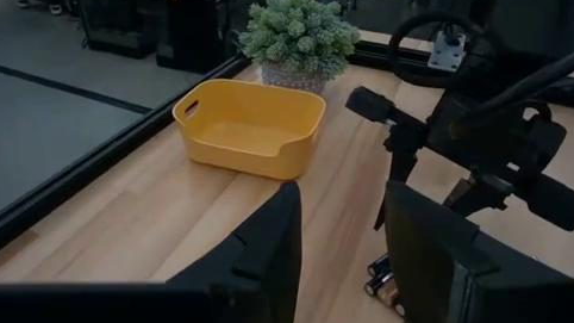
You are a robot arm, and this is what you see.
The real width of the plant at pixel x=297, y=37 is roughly 96 millimeters.
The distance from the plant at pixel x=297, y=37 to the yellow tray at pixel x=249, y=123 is 122 millimeters.
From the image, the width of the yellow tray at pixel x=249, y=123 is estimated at 153 millimeters.
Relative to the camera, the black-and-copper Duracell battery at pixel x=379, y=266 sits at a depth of 315 millimeters.
